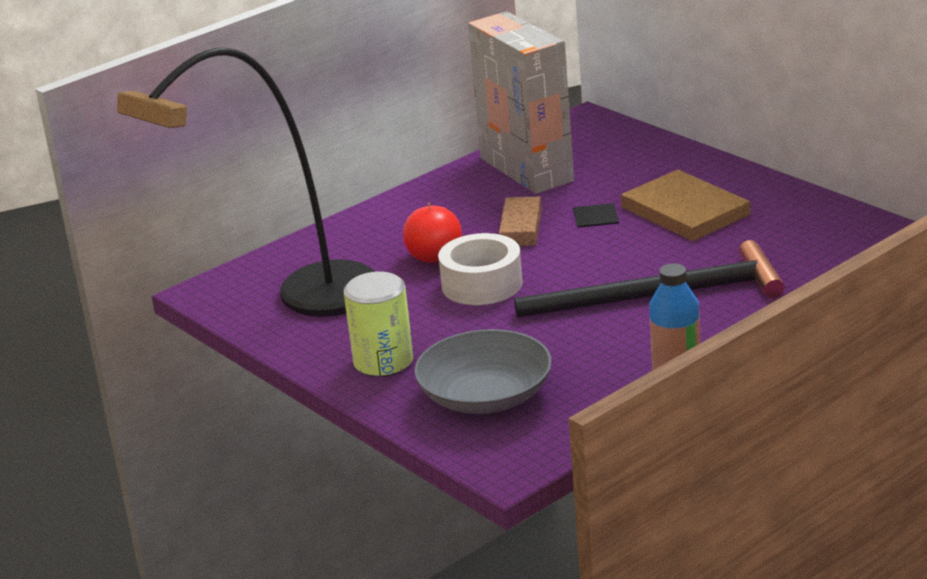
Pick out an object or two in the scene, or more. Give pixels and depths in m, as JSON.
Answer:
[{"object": "box", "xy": [521, 219], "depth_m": 2.593}]

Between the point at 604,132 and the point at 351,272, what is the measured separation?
551 mm

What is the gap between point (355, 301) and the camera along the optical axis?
2.26m

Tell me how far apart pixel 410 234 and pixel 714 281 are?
1.337ft

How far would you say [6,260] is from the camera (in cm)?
459.8

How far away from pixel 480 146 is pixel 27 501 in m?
1.39

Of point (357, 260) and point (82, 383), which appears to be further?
point (82, 383)

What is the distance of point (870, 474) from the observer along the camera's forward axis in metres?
2.23

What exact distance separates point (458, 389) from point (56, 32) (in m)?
2.72

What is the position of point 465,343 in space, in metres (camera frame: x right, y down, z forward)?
(0.002, 0.065, 2.304)

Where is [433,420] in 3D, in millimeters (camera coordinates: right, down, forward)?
(-35, 153, 2217)

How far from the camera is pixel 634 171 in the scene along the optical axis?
2.74m

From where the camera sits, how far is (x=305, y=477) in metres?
3.09

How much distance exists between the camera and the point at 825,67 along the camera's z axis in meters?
2.56

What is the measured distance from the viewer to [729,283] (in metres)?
2.43

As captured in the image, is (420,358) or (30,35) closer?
(420,358)

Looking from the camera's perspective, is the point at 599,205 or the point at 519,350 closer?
the point at 519,350

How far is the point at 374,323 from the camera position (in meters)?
2.27
